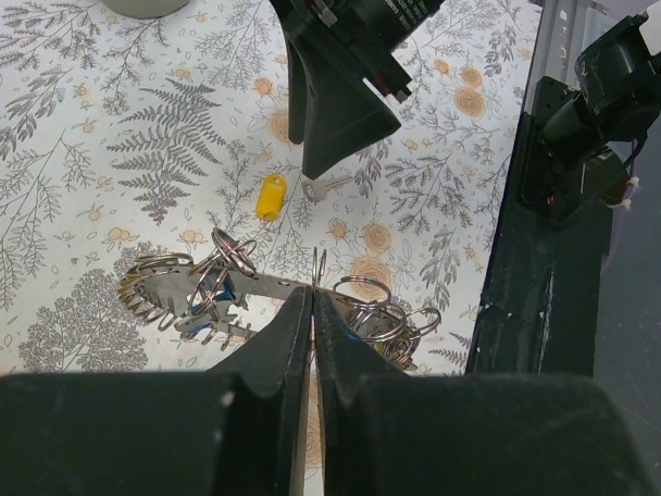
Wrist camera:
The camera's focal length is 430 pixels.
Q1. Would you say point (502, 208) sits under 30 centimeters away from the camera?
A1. no

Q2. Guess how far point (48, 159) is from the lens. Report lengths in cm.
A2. 35.9

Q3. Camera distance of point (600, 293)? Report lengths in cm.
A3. 44.9

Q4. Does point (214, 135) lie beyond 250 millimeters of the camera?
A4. yes

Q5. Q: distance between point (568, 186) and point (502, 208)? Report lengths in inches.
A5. 3.6

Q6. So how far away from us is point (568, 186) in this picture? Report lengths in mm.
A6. 484

